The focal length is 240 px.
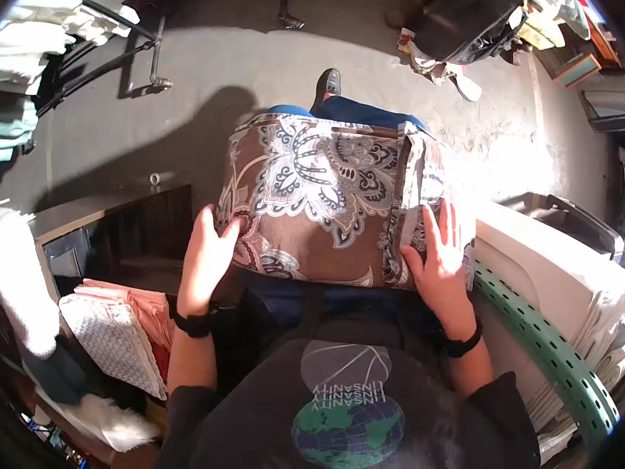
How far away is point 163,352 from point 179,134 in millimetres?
1038

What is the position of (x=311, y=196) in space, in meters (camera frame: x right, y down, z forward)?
(-0.001, -0.057, 0.356)

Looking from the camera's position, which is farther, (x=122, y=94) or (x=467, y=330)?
(x=122, y=94)

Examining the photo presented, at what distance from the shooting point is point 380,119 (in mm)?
479

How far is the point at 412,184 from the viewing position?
33.7cm

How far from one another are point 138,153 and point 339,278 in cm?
131.0

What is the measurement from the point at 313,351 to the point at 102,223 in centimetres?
62.7

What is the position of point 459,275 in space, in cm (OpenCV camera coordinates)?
(22.0, 6.2, 30.7)

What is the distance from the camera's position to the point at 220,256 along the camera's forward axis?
34.5 centimetres

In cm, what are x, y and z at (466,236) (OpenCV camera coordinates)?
(29.7, 0.6, 39.3)

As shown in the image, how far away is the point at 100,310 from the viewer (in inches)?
11.96

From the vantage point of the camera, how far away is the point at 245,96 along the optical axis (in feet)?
3.141

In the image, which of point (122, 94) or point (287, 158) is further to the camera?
point (122, 94)

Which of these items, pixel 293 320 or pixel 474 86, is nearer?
pixel 293 320

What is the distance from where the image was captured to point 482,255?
46.5cm

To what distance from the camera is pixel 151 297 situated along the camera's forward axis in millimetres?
371

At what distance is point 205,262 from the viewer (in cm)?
32.9

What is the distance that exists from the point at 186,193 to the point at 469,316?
3.815ft

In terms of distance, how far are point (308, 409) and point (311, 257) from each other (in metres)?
0.214

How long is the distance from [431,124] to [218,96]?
1058mm

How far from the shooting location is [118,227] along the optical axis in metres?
0.556
